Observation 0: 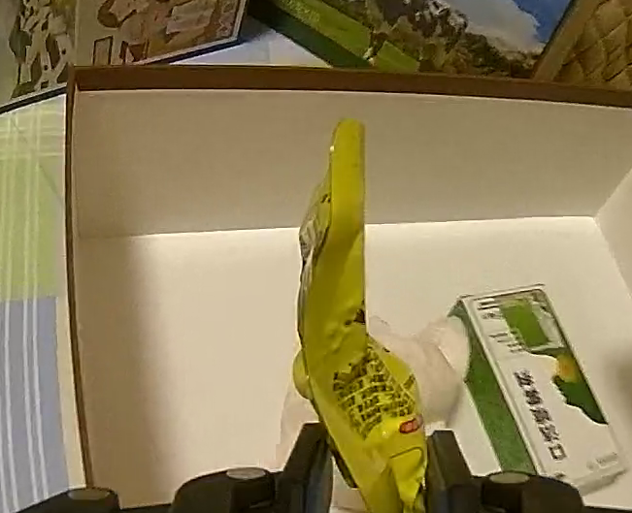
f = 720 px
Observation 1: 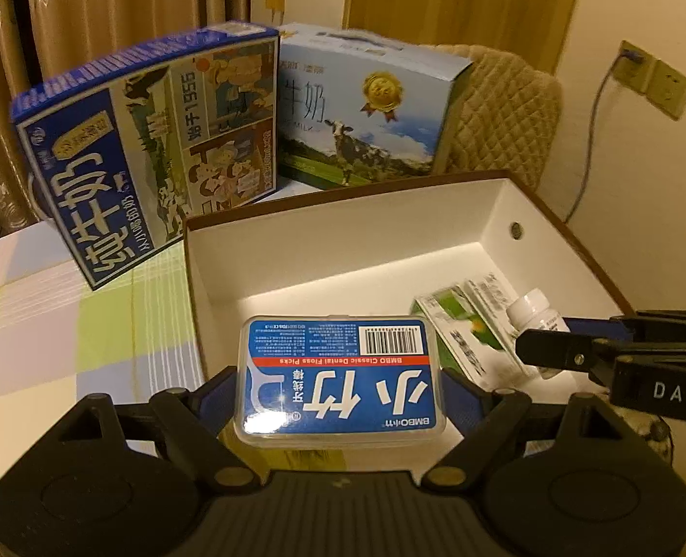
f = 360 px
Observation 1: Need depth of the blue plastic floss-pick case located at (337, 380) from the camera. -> 13.8 cm
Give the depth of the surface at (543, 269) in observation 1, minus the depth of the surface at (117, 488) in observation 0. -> 5.4 cm
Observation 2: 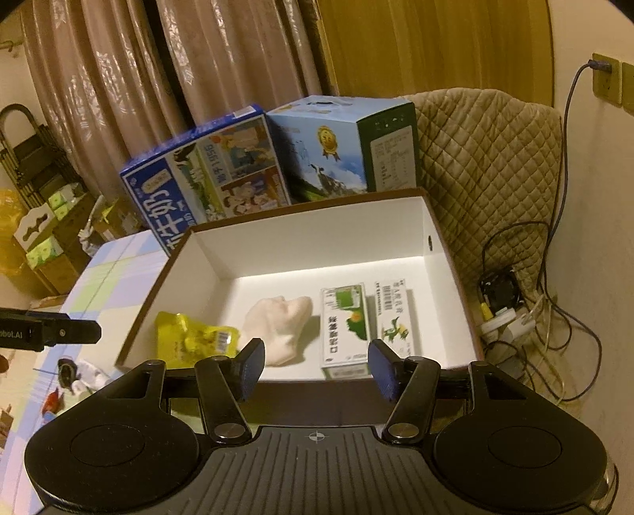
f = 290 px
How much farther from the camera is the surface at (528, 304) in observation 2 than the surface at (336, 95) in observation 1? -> 27.5 cm
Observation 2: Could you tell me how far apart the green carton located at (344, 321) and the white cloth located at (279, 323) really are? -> 7.6 cm
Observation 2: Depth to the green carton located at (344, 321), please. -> 34.1 cm
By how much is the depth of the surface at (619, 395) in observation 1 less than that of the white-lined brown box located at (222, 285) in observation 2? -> 37.4 cm
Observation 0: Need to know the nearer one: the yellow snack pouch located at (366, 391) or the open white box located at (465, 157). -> the yellow snack pouch
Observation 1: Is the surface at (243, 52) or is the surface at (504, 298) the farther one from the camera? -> the surface at (504, 298)
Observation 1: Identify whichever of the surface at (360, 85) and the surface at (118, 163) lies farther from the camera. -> the surface at (360, 85)
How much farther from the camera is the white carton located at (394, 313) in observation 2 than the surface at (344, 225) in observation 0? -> 20.4 cm
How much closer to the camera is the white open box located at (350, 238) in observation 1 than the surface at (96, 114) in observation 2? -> 80.2 cm
